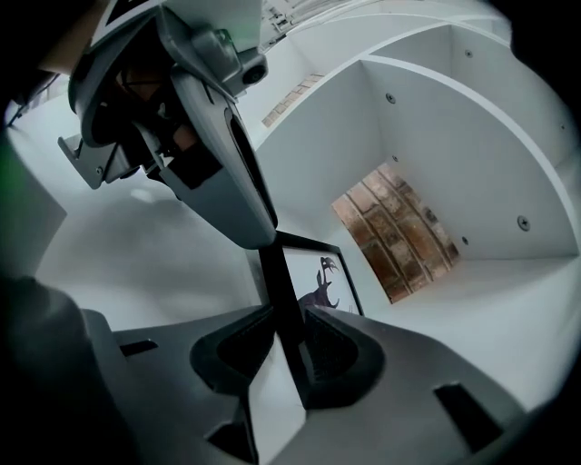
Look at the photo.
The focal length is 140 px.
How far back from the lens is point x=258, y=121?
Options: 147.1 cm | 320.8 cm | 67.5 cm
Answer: 67.5 cm
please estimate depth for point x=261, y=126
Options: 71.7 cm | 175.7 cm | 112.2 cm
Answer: 71.7 cm
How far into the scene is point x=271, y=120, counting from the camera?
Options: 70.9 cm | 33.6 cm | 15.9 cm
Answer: 70.9 cm
